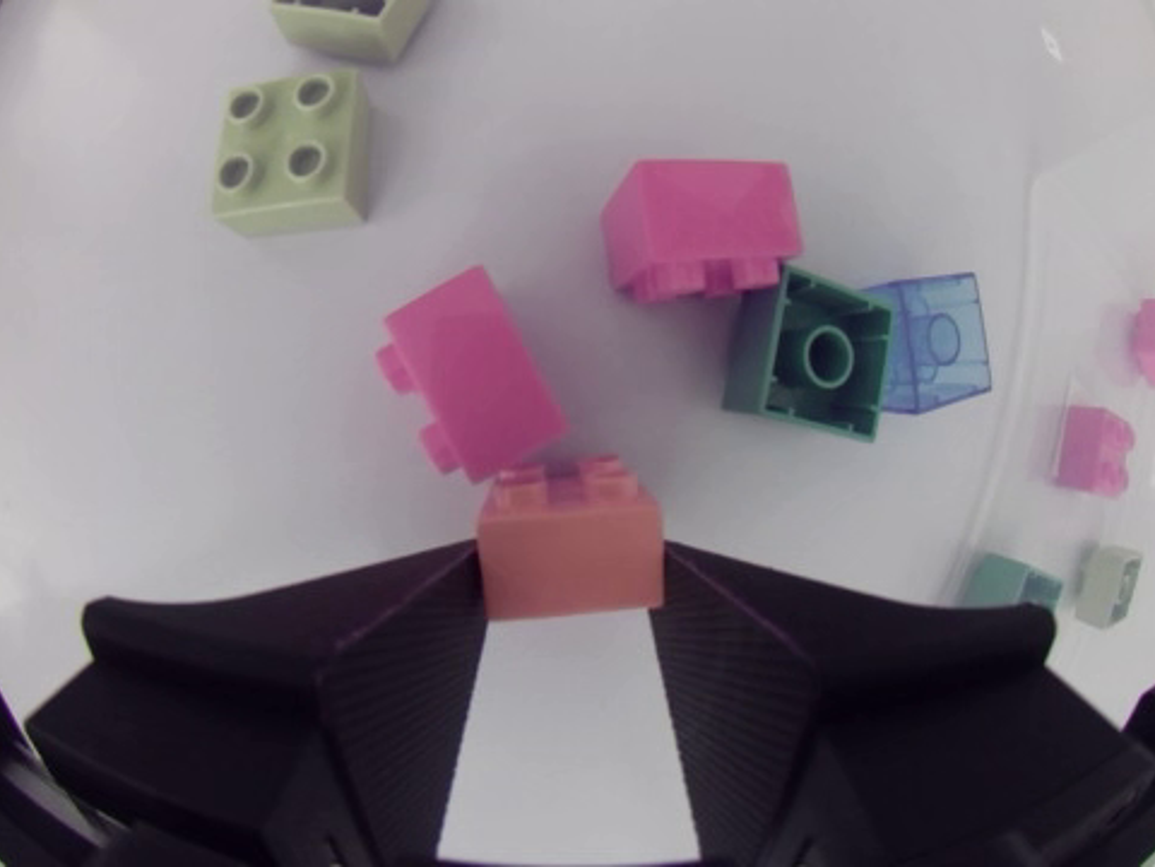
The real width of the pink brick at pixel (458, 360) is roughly 18 millimetres.
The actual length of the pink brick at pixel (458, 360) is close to 31 millimetres.
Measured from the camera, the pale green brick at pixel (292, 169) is 89 millimetres away.
